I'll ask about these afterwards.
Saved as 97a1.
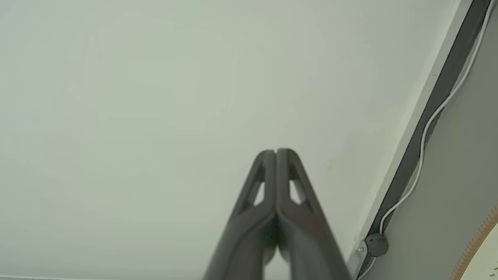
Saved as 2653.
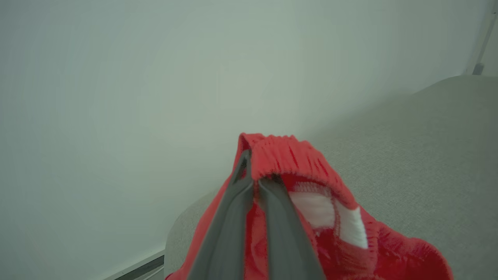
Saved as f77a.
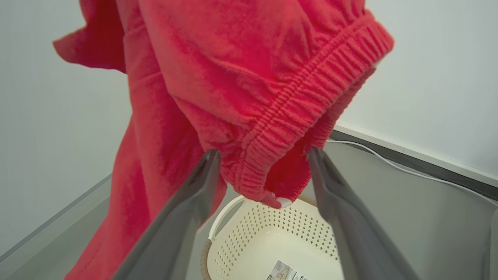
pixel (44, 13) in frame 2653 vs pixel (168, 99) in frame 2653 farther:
pixel (168, 99) in frame 2653
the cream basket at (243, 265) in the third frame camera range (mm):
414
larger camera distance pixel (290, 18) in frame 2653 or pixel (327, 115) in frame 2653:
pixel (327, 115) in frame 2653
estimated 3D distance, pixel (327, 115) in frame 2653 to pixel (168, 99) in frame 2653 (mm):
417
